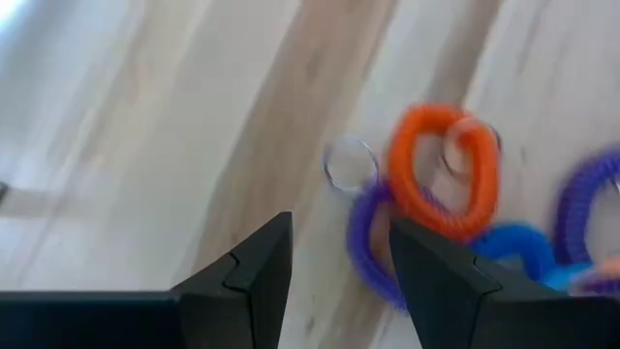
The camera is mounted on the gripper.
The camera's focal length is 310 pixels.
Query: Estimate how far from the lens the surface at (201, 57) is.
Result: Roughly 15.3cm
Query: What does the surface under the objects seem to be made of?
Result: It seems to be made of wood or a wood-look material.
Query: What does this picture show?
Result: It shows a blurry view of orange, purple and blue coiled loops with thin rings on a pale, brown-streaked surface, with two black gripper fingers at the bottom.
Query: How far is the purple coil @ (373, 241) from me, looking through this camera?
Result: Roughly 13.2cm
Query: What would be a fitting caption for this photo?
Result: A black gripper reaches toward colourful coiled rings on a wood-look surface.
Query: Looking at this photo, would you say the surface at (163, 35) is nearer to the camera than the orange coil @ (441, 170)? Answer yes or no.
Result: No
Query: Range to the surface at (493, 196)?
Result: Roughly 11.9cm
